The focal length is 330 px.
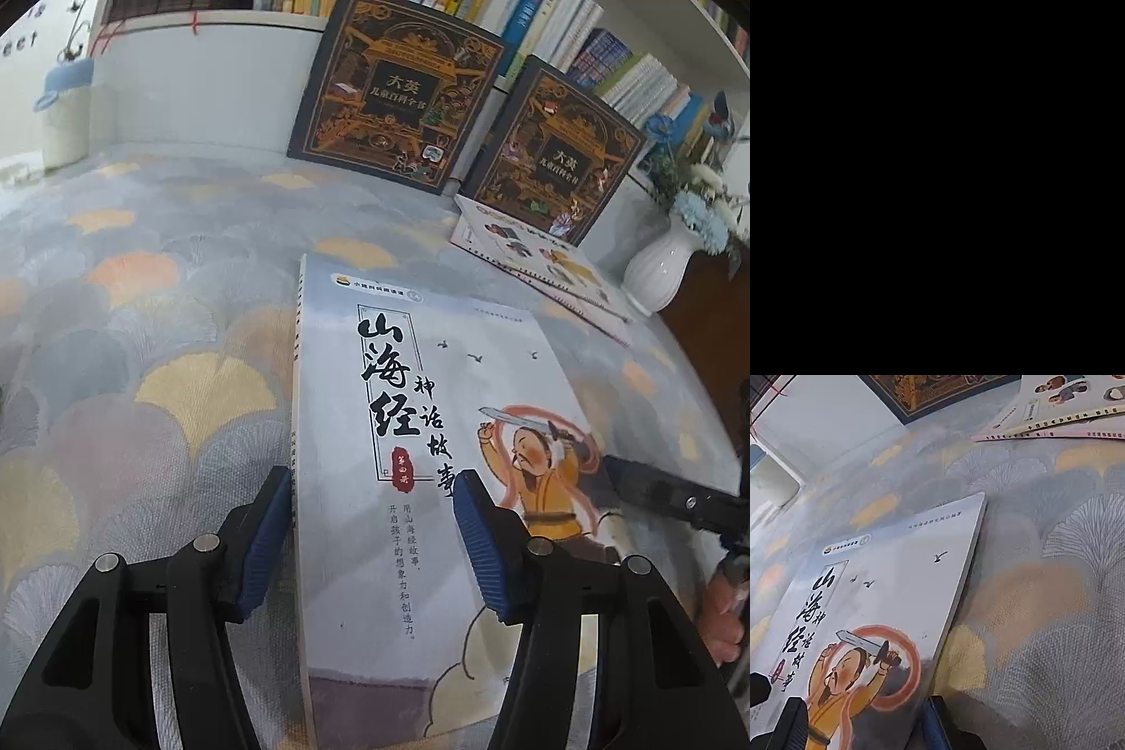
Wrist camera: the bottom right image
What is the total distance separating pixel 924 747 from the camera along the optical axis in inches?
4.25

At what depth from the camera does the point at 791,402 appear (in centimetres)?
49.8

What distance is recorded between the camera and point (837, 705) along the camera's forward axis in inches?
5.69

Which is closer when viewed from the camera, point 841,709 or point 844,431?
point 841,709

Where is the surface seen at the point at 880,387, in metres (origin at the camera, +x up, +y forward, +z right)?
(0.251, 0.417, -0.065)

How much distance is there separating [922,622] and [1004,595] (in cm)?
4.1

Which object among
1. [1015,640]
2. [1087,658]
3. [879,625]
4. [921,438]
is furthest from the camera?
[921,438]

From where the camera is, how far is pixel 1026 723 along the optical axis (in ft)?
0.318

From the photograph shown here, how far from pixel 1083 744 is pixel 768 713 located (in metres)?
0.179

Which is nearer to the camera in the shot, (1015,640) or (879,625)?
(1015,640)

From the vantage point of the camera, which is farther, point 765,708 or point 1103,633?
point 765,708

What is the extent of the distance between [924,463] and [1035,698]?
0.246 meters

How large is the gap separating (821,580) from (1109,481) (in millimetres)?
213

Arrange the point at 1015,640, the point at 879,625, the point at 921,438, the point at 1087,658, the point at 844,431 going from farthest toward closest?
the point at 844,431 > the point at 921,438 > the point at 879,625 > the point at 1015,640 > the point at 1087,658

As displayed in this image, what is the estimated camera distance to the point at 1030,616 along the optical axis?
12.7 cm

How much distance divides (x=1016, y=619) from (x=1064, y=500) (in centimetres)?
7.3

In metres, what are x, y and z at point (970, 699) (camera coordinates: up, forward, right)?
(-0.049, 0.115, 0.014)

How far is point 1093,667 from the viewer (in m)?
0.098

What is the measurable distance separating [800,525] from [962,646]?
1.107 ft

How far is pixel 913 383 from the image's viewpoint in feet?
1.308

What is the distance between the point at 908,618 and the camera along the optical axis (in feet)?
0.531

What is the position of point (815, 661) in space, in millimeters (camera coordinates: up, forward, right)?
(-58, 179, -71)

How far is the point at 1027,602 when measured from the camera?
132 mm
